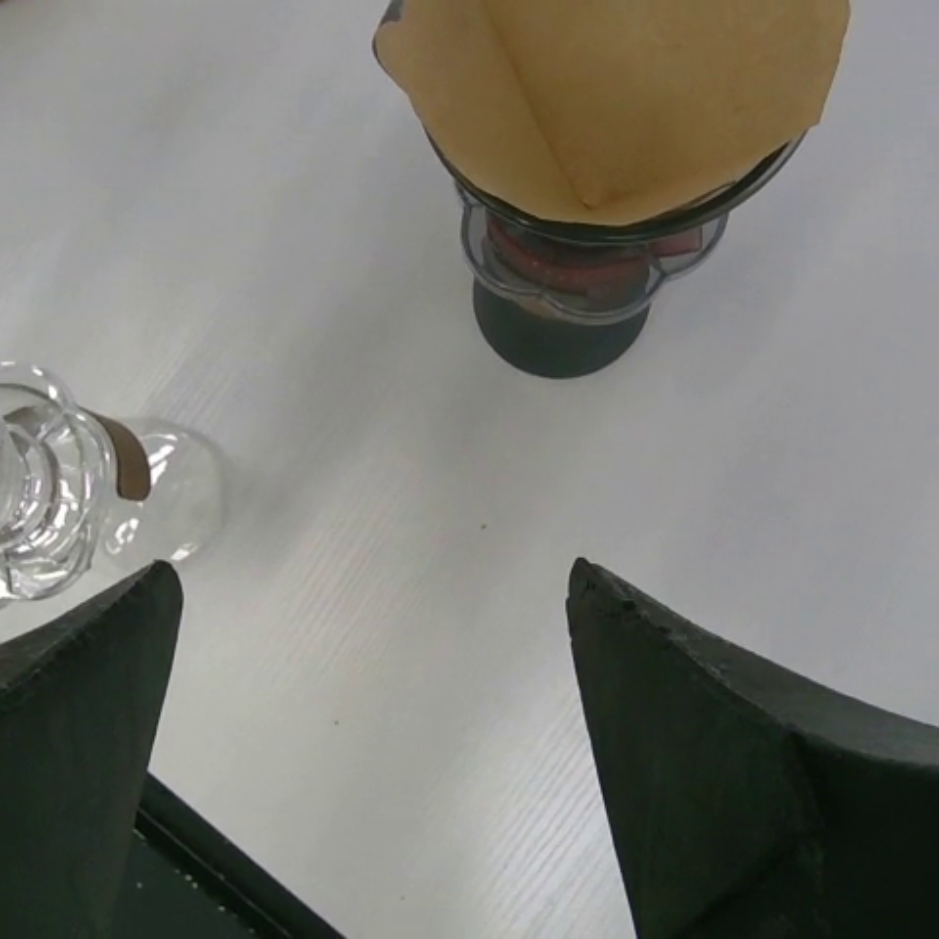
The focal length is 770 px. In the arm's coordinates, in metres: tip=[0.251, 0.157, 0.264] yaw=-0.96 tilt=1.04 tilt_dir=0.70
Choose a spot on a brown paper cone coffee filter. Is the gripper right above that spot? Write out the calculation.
Brown paper cone coffee filter: pixel (628, 98)
Where the gripper would land: (447, 592)
Error right in the picture: about 0.067 m
Error up in the picture: about 0.147 m
Picture right, in the arm's axes = (cos(yaw), sin(yaw)) = (cos(-0.96), sin(-0.96)) = (0.574, -0.819)
Picture up, in the arm's axes = (-sin(yaw), cos(yaw)) = (0.819, 0.574)
Move = error right * picture right + error up * picture up = 0.067 * (0.574, -0.819) + 0.147 * (0.819, 0.574) = (0.159, 0.030) m
Target = tip + move = (0.251, 0.157) + (0.159, 0.030) = (0.410, 0.187) m
Distance to move = sqrt(0.159^2 + 0.030^2) = 0.162 m
Lined up (within 0.02 m)? 0.162 >= 0.02, so no
